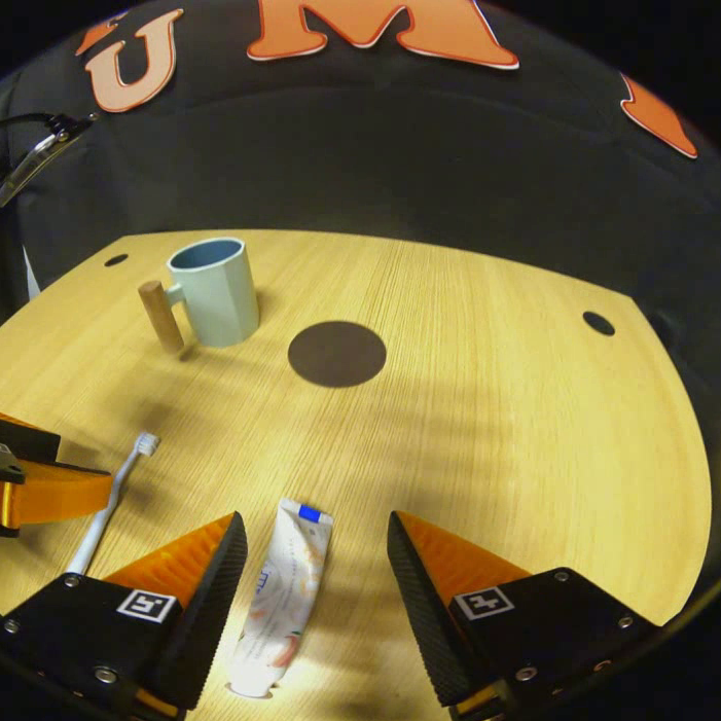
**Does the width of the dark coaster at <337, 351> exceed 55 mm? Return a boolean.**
true

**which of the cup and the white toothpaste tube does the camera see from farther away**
the cup

